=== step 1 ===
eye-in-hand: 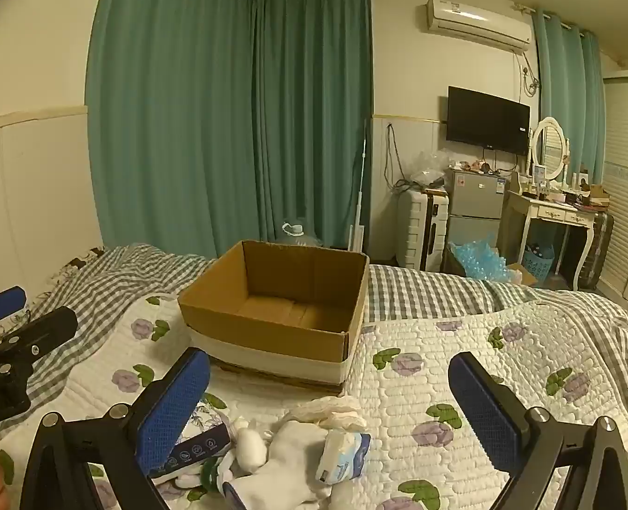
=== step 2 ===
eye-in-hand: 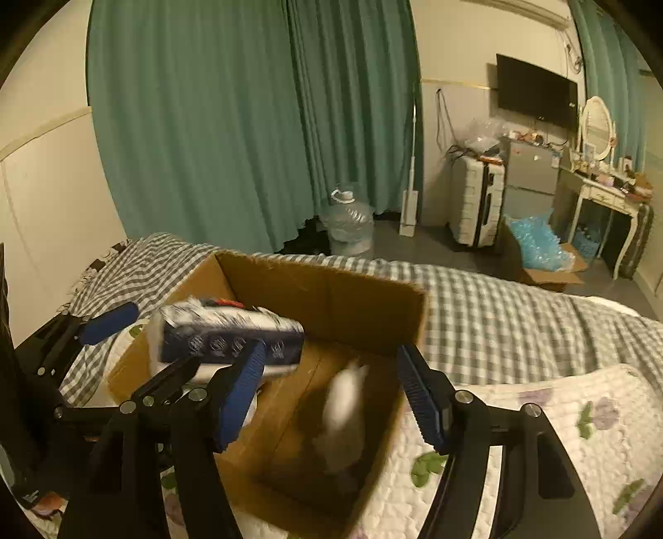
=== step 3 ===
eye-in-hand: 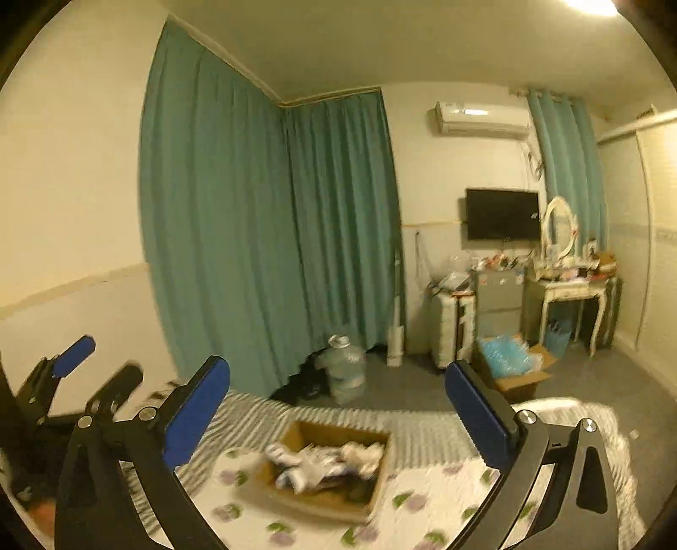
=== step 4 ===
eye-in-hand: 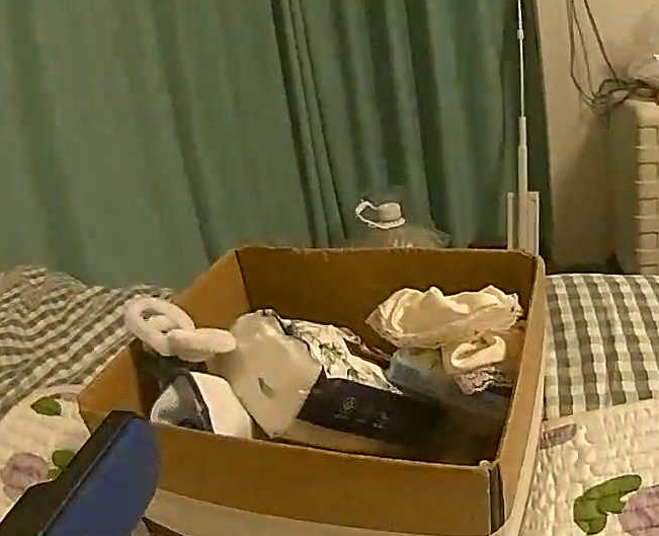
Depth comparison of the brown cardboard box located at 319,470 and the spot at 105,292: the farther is the spot at 105,292.
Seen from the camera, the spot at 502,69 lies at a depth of 2.036m.
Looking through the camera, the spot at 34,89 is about 1.071m away.
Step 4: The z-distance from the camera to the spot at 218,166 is 1.743m.
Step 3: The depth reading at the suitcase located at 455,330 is 1.747m.
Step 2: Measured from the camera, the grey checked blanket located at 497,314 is 0.270m away.
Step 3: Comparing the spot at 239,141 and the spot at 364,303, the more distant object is the spot at 364,303.
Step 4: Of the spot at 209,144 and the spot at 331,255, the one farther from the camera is the spot at 209,144.
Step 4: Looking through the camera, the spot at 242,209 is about 1.883m away.
